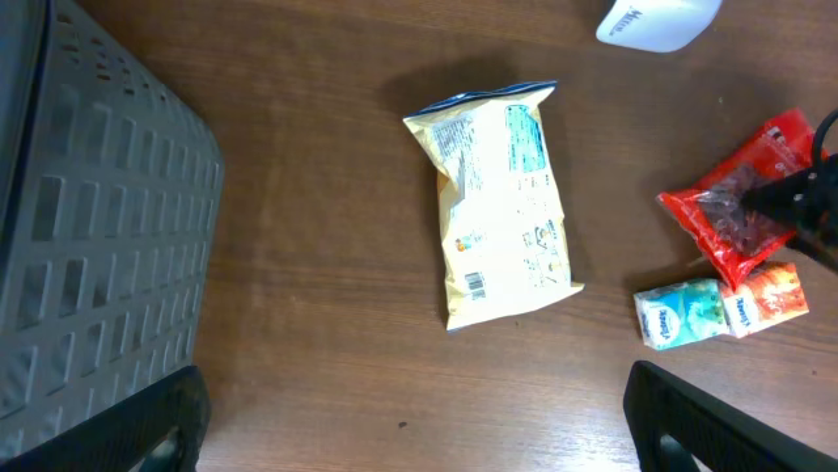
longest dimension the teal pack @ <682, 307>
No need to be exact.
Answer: ~0.08 m
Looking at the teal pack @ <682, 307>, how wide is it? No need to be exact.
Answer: ~0.06 m
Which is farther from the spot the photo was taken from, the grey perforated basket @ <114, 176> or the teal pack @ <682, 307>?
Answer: The teal pack
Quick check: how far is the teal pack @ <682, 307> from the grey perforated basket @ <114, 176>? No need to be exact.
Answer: ~0.45 m
